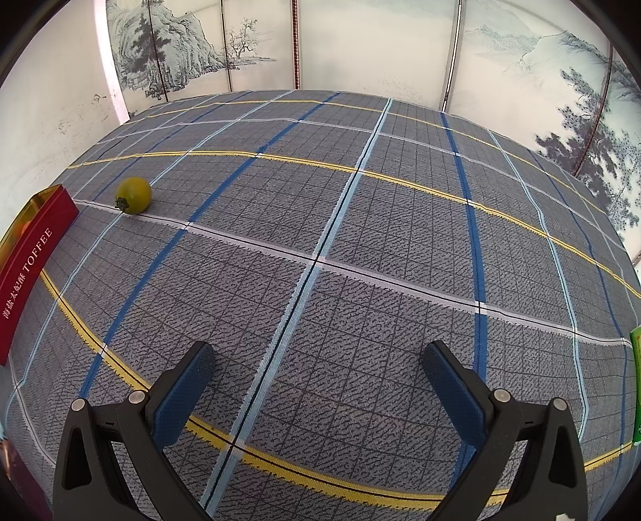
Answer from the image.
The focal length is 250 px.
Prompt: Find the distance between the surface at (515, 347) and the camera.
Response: It's roughly 4.3 inches from the lens.

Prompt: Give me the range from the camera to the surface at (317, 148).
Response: Depth: 9.2 inches.

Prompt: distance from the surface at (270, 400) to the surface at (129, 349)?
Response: The distance is about 3.6 inches.

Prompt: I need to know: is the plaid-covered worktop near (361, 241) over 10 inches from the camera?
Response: no

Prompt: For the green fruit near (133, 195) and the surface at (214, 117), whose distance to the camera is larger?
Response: That would be the surface at (214, 117).

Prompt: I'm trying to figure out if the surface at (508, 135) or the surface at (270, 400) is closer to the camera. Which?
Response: The surface at (270, 400), I think.

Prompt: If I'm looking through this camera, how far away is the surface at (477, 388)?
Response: 2.6 inches.

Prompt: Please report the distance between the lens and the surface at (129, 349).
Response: Depth: 4.3 inches.

